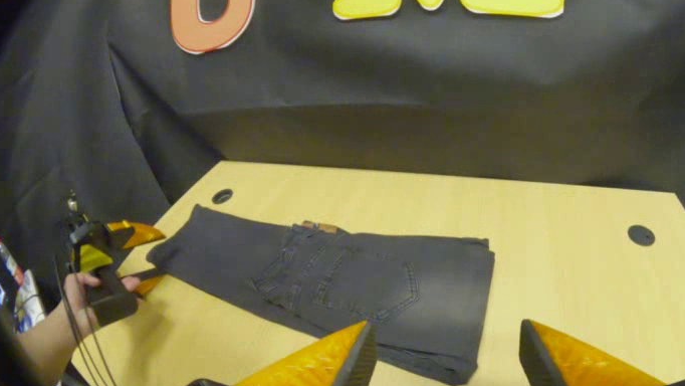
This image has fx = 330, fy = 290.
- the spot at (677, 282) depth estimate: 0.257 metres
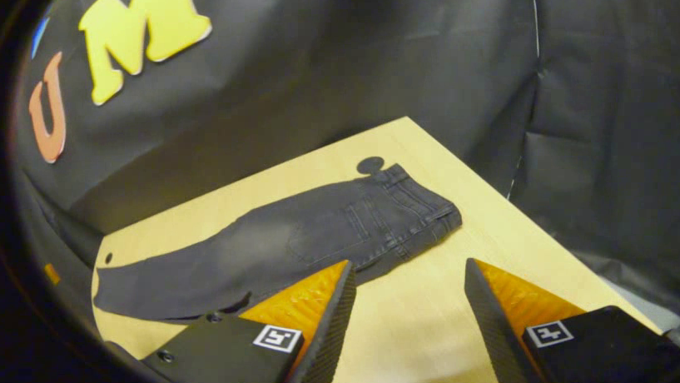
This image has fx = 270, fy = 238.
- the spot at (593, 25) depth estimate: 0.272 metres
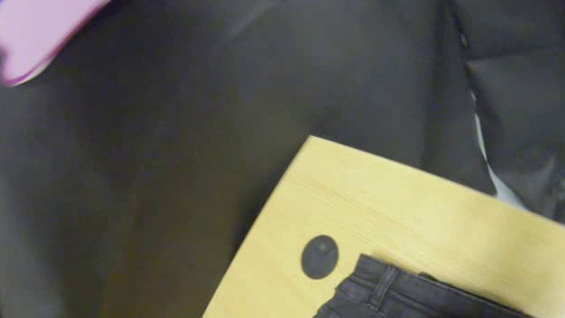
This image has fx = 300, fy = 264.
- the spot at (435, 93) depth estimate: 0.464 metres
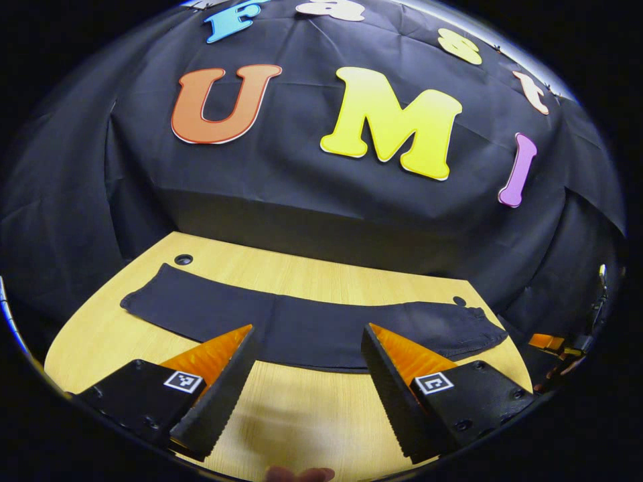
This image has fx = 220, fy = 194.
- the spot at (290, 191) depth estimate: 0.497 metres
